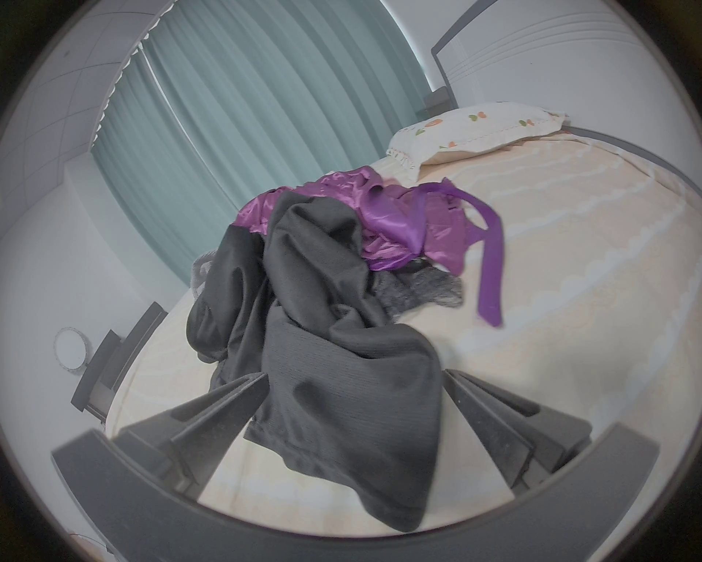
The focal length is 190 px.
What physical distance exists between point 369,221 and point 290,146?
135.0 centimetres

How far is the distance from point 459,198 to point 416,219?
0.274ft

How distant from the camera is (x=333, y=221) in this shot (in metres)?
0.191

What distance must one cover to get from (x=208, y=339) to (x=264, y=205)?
0.223 meters

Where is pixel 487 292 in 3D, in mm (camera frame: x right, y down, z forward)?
(98, 8, 118)

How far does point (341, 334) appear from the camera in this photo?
0.126 metres

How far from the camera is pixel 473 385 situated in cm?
6.7

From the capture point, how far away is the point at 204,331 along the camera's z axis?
202 millimetres

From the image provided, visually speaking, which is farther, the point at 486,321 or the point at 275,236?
the point at 275,236

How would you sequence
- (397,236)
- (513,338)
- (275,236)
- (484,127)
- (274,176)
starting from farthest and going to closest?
(274,176) > (484,127) > (275,236) > (397,236) > (513,338)

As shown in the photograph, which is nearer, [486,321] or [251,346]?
[486,321]

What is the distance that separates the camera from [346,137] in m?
1.079

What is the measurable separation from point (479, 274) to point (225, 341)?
0.910ft

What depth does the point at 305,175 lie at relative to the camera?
125.2cm

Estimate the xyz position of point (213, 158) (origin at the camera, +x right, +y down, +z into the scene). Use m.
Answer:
(-1.091, -0.978, 1.130)

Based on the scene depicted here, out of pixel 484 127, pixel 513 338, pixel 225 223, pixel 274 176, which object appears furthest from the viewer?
pixel 225 223

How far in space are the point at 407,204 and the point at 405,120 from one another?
1343 millimetres

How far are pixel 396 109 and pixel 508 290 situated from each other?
4.758 feet

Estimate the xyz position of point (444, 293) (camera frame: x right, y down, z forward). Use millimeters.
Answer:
(72, 9, 136)

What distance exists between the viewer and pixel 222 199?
136.0 cm

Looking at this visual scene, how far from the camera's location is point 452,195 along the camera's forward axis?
0.661 feet

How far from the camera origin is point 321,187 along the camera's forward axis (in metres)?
0.250

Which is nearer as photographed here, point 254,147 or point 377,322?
point 377,322
